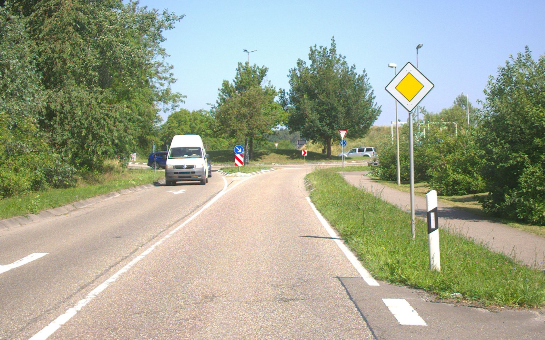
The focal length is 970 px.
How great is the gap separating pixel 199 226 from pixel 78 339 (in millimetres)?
11326

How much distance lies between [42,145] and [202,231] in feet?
59.8

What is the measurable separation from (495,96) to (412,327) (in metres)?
17.3

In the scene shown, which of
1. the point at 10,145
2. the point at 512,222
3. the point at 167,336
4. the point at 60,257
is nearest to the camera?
the point at 167,336

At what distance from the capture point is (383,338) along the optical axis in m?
8.07

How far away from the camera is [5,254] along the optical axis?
46.7 feet

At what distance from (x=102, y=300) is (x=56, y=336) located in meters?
1.88

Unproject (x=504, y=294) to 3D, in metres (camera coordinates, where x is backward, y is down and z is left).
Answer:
(-9.65, 1.26, -2.32)

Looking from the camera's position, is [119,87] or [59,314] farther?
[119,87]

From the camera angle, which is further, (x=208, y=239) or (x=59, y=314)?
(x=208, y=239)

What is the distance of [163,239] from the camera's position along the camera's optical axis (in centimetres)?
1641

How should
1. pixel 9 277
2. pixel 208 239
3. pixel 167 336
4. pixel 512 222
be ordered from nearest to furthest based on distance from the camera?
pixel 167 336 < pixel 9 277 < pixel 208 239 < pixel 512 222

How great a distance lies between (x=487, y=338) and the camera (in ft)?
26.2

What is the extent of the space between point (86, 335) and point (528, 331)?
3.76 metres

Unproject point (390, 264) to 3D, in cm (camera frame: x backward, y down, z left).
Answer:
(-1183, 119, -146)

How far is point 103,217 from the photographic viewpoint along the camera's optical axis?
21676 millimetres

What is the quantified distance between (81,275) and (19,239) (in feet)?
17.4

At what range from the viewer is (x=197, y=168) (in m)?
45.7

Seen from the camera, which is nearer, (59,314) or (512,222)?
(59,314)

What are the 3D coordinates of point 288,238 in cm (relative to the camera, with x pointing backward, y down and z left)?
(-1662, 122, -31)

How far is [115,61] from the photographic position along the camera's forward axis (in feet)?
150

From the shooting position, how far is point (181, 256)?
1387 centimetres

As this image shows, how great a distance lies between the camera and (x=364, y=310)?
9.27m
